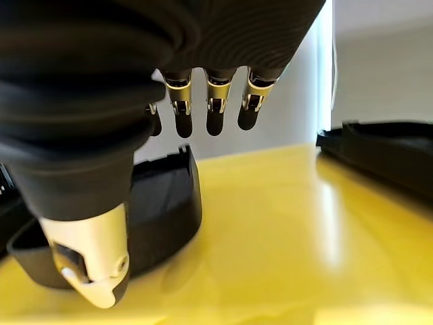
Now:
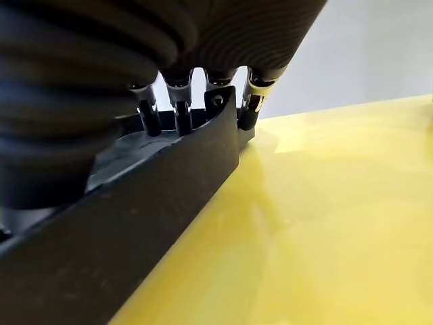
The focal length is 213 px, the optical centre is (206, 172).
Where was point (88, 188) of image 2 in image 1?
on the gripper
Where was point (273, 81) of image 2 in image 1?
on the gripper
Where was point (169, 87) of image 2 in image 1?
on the gripper
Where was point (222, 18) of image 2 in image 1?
on the gripper
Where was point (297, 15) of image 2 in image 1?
on the gripper
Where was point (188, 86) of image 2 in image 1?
on the gripper
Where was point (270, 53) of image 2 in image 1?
on the gripper
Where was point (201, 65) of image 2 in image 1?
on the gripper
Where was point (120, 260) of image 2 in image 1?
on the gripper
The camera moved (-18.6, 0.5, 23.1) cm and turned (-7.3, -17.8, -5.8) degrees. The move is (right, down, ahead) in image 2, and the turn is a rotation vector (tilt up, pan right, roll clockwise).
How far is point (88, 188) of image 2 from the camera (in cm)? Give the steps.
In image 1: it moves with the camera, so can't triangulate
Estimated depth ≈ 6.0 cm
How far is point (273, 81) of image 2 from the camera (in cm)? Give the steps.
In image 1: it moves with the camera, so can't triangulate
Estimated depth ≈ 11.6 cm
